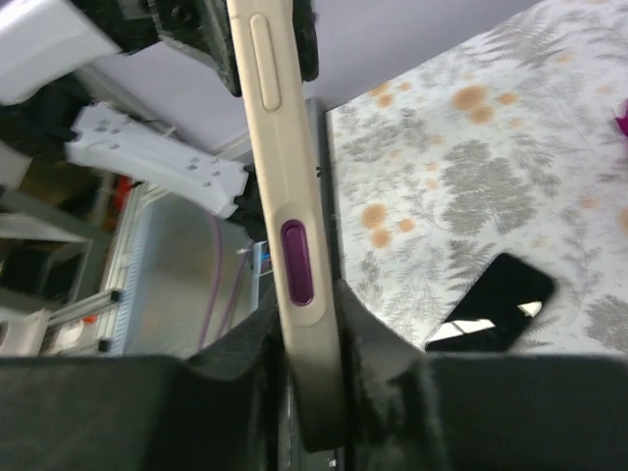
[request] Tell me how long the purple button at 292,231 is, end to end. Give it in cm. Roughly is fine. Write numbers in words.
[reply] Two centimetres.
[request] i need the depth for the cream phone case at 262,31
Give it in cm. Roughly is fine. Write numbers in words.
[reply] Seven centimetres.
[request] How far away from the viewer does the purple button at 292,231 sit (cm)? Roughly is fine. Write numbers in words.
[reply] Eight centimetres.
